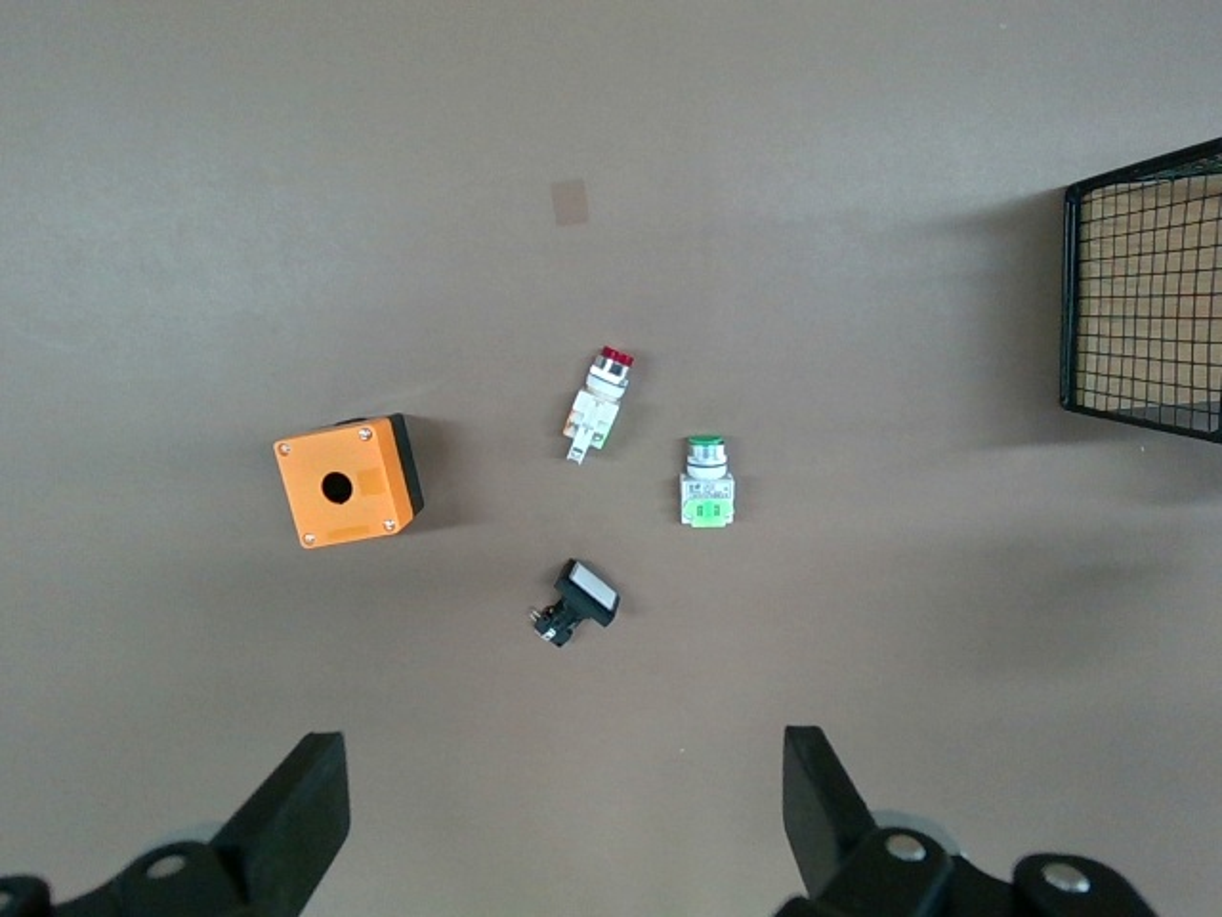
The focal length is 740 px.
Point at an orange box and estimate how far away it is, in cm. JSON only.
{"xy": [350, 472], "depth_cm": 49.9}
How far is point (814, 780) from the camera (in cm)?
12.6
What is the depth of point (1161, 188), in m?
0.501
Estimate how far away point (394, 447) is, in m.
0.522
